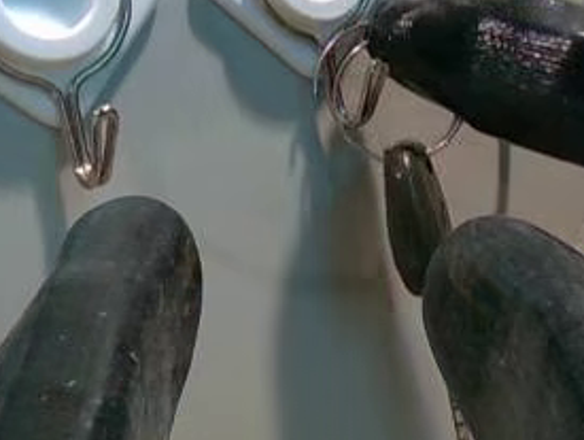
<question>What distance is the spot at [39, 5] from the camera at? A rough figure will do. Write numbers in words.</question>
<answer>Sixteen centimetres.</answer>
<question>From this vantage point, how far off is the spot at [336, 164]? A rough figure will do. Write numbers in words.</question>
<answer>Twenty-one centimetres.</answer>
<question>Pick the farther one: the spot at [28, 256] or the spot at [75, 413].</question>
<answer>The spot at [28, 256].</answer>
<question>How far does the camera sit from the spot at [69, 292]? A rough figure will do. Write numbers in words.</question>
<answer>Seven centimetres.</answer>
<question>So how far away from us is the spot at [423, 69] in this picture? A rough figure will do. Write numbers in words.</question>
<answer>Eighteen centimetres.</answer>
<question>I need to know if the spot at [355, 436] is closer than 40 centimetres to the camera.</question>
<answer>Yes.</answer>
<question>In three-dimensional space, how far apart are the spot at [28, 256] and the spot at [39, 5]? A rough figure will do. Write numbers in words.</question>
<answer>Five centimetres.</answer>
